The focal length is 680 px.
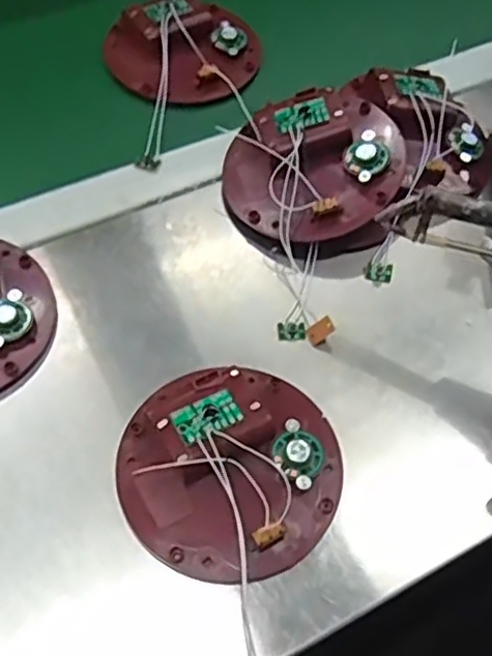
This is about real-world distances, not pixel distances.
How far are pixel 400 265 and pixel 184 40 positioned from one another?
24.0 centimetres

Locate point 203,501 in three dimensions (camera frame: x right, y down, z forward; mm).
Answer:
(-23, 95, 361)

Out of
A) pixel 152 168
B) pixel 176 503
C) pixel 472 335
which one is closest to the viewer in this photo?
pixel 176 503

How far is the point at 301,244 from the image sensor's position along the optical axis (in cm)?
45.9

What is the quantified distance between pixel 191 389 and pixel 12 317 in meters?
0.118

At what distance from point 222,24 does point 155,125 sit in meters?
0.124

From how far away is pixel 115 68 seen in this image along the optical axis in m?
0.557

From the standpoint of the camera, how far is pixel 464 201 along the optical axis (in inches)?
13.67

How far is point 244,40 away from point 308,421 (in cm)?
33.9

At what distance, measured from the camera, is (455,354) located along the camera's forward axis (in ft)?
1.412

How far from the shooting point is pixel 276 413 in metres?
0.384

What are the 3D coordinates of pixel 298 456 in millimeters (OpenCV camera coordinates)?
(29, 71, 365)

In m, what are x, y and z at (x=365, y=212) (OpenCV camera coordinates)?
(0.078, -0.074, 0.451)

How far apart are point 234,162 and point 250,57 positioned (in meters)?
0.134

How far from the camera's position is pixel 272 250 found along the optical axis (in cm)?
46.8

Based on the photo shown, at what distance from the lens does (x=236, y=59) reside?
563mm

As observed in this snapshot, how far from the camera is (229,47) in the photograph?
1.850 feet

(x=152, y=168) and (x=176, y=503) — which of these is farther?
(x=152, y=168)

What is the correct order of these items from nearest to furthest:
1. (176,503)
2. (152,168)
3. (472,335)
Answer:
(176,503) → (472,335) → (152,168)

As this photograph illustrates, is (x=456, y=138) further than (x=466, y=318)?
Yes

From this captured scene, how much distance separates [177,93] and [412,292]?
253 mm

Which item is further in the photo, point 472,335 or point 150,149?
point 150,149

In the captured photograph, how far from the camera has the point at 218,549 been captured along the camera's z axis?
13.66 inches
